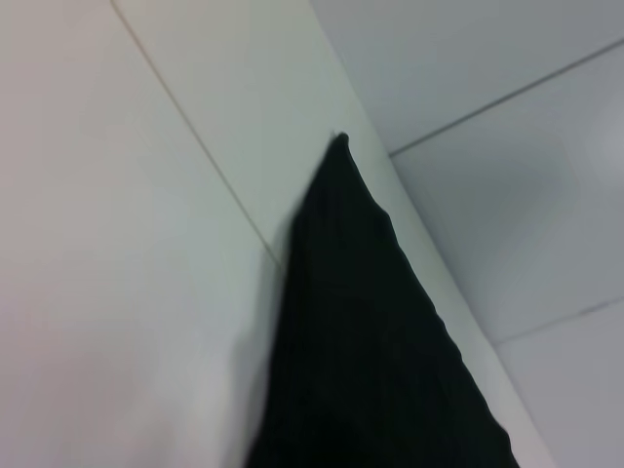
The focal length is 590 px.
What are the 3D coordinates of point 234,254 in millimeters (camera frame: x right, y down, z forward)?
(-35, 8, 293)

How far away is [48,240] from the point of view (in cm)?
18.4

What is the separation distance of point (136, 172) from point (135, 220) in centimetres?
2.6

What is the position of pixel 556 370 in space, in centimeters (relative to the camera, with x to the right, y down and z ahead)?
(41.5, 22.1, 99.3)

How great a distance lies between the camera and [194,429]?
209 mm

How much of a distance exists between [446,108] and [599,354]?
1.560 feet

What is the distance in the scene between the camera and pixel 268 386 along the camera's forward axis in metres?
0.269

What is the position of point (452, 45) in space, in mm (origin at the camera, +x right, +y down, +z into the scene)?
(200, -262, 812)

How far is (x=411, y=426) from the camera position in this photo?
411 mm

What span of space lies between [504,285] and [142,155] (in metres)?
0.800

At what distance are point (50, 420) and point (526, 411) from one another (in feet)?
3.302

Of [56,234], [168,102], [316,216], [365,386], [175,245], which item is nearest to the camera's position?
[56,234]

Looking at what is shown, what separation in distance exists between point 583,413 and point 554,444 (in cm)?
8.0

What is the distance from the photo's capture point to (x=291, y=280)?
334 millimetres

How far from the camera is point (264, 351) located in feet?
0.917

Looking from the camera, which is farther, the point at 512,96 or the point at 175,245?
the point at 512,96

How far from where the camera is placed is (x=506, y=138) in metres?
0.861

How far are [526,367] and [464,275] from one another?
20.0cm

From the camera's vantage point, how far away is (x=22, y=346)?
0.521 feet

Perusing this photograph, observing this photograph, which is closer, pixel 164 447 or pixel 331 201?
pixel 164 447

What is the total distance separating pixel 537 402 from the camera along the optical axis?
102.3 cm

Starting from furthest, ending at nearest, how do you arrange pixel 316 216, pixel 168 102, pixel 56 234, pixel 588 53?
1. pixel 588 53
2. pixel 316 216
3. pixel 168 102
4. pixel 56 234
